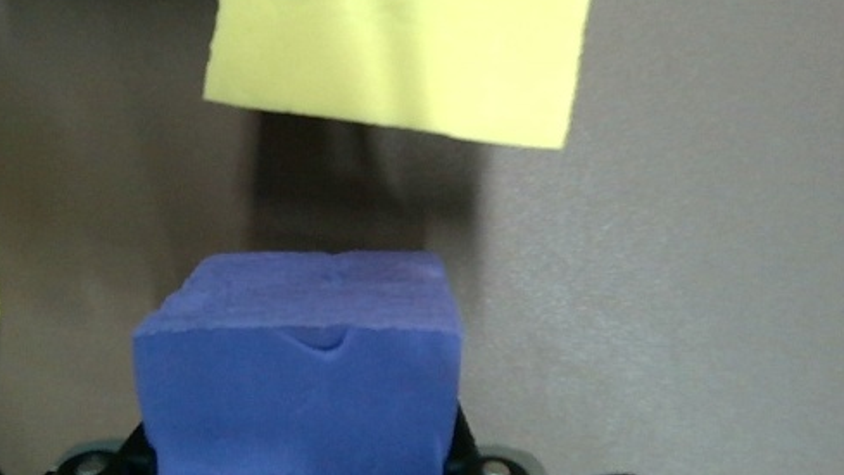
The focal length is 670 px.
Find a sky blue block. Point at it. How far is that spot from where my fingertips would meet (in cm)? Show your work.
Where the fingertips would meet: pixel (313, 431), depth: about 16.4 cm
Sky blue block: pixel (299, 373), depth: about 11.5 cm
Forward = object depth - fingertip depth = 11.5 - 16.4 = -4.9 cm
Right of the fingertips: about 0.1 cm
Down from the fingertips: about -2.9 cm
Distance = sqrt(forward^2 + right^2 + down^2) = sqrt((-4.9)^2 + 0.1^2 + (-2.9)^2) = 5.7 cm
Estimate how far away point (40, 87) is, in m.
0.177
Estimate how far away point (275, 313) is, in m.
0.120
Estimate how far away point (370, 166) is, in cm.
17.5
